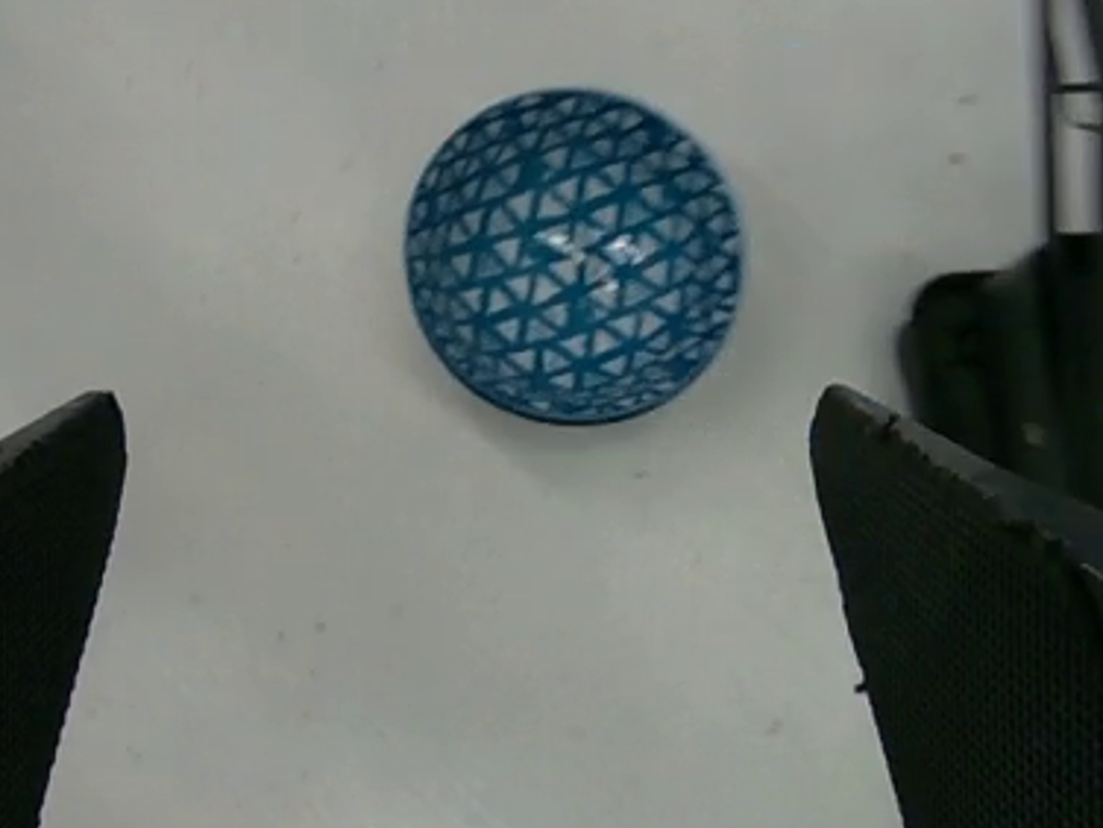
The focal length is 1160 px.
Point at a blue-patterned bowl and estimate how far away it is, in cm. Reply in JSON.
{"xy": [576, 233], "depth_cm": 44.5}
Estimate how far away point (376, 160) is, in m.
0.48
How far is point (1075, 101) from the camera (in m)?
0.35
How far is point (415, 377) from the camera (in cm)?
45.9
